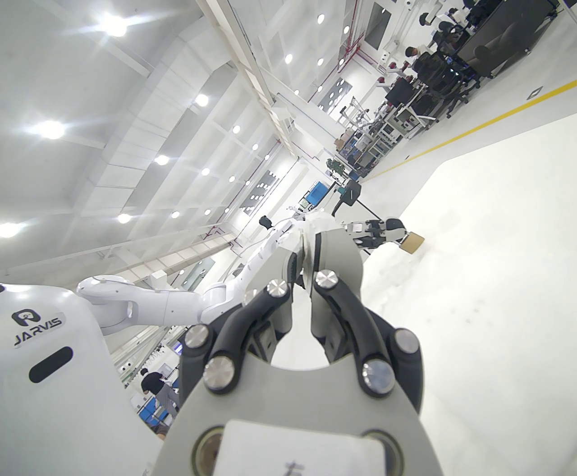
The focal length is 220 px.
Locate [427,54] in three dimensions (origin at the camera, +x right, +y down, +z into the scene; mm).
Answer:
(2808, -3540, 4091)

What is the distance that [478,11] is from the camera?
288.1 centimetres

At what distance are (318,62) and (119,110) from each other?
5.53 m

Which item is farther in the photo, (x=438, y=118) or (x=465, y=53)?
(x=438, y=118)

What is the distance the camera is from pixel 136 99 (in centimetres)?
293.3

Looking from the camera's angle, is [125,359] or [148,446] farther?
[125,359]

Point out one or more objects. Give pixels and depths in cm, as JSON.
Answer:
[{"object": "brass padlock", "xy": [412, 242], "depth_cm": 47.8}]

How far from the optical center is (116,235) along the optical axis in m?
4.29

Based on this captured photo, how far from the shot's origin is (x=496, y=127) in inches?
82.58

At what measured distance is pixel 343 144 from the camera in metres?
6.29

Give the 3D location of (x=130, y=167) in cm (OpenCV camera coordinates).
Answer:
(-267.1, -103.6, 348.9)

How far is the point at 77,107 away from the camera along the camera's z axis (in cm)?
238.3

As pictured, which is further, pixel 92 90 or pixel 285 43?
pixel 285 43

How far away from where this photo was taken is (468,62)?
3.44m

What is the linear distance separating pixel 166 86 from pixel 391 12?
20.672ft

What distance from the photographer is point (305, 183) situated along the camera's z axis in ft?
22.18

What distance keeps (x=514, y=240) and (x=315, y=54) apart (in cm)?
710.0

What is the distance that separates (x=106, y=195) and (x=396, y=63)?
7873 mm
